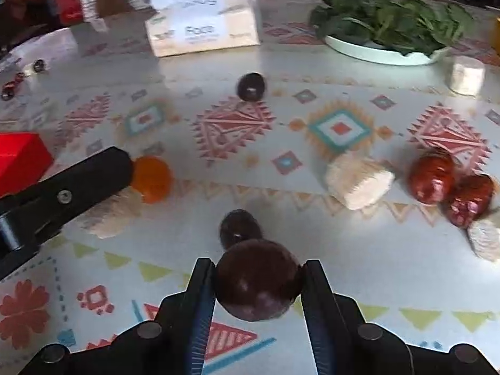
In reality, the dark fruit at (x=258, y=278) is 1.2 inches wide.
